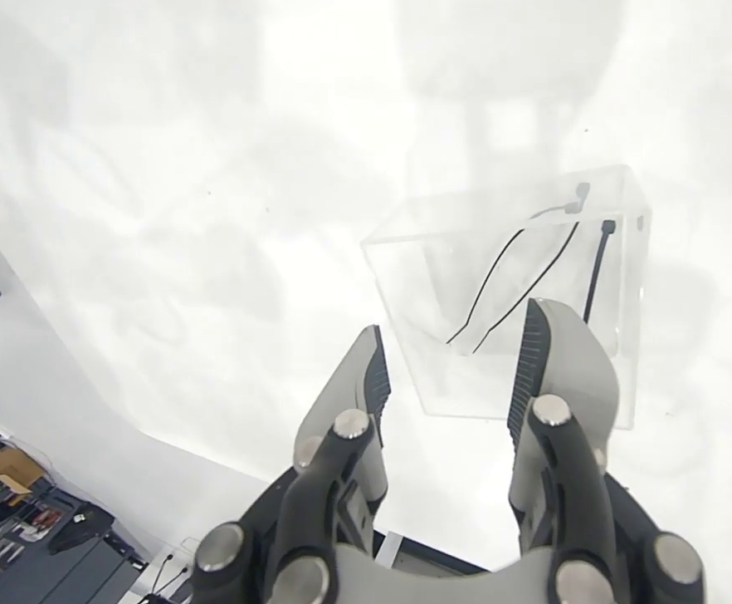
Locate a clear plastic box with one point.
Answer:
(456,399)

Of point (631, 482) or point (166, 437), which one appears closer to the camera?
point (631, 482)

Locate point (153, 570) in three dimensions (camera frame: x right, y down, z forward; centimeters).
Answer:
(-230.8, 305.8, 462.2)

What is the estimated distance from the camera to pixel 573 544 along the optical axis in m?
0.053

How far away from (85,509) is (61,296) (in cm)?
502.3

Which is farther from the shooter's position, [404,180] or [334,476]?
[404,180]

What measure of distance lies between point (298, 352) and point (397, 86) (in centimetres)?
17.5

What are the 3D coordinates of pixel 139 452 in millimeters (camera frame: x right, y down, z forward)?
(-1487, 1053, 2885)

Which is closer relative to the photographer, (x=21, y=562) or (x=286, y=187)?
(x=286, y=187)

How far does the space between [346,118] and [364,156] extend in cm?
1.5

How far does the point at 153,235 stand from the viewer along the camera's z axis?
0.844 feet

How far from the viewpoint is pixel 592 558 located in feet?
0.168

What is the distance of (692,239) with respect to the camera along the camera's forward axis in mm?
117

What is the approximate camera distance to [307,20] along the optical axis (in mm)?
148

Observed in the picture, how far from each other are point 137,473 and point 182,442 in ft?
10.916

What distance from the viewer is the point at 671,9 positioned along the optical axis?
9.5 centimetres

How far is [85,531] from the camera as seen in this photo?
4.251 meters

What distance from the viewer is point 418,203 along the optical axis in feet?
0.538
